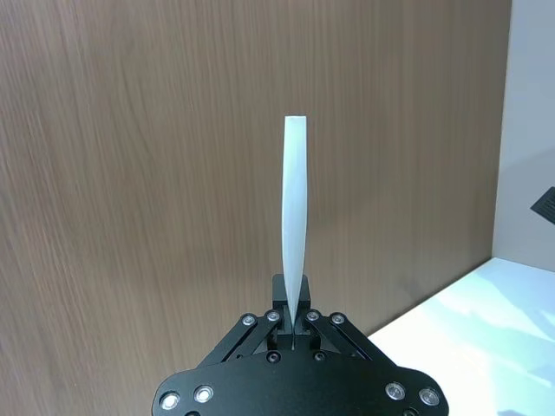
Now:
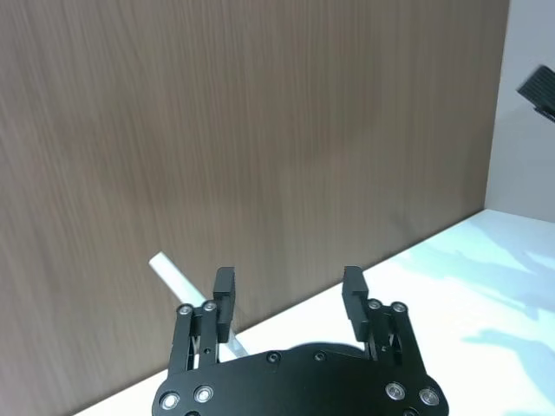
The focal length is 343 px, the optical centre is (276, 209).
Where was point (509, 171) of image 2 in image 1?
[515, 223]
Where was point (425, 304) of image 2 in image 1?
[437, 374]
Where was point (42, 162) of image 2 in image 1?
[51, 260]
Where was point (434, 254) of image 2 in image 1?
[443, 311]
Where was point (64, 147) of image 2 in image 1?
[74, 244]
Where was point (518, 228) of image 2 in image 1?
[527, 280]
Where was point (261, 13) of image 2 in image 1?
[268, 98]
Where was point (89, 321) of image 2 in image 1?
[92, 415]
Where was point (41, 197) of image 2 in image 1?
[48, 294]
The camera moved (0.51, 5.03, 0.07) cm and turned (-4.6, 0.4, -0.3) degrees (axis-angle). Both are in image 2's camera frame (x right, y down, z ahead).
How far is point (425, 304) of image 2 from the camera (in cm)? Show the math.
Match in image 1: (437, 374)
Lens distortion: small
Corrected for the turn = (437, 374) rotated by (4.6, -0.4, 0.3) degrees = (428, 342)
Disparity in y = 342 - 304 = 38 px
Pixels from centre = 342 - 209 = 133 px
Depth = (focal length × move down - pixels from centre × move ahead) / disparity = (343 × 5.03 - 133 × 0.07) / 38 = (1725.29 - 9.31) / 38 = 1715.98 / 38 = 45.2 cm
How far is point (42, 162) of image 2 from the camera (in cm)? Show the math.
Match in image 1: (51, 260)
Lens distortion: small
Corrected for the turn = (51, 260) rotated by (4.6, -0.4, 0.3) degrees = (49, 231)
Disparity in y = 231 - 162 = 69 px
Pixels from centre = 231 - 209 = 22 px
Depth = (focal length × move down - pixels from centre × move ahead) / disparity = (343 × 5.03 - 22 × 0.07) / 69 = (1725.29 - 1.54) / 69 = 1723.75 / 69 = 25.0 cm
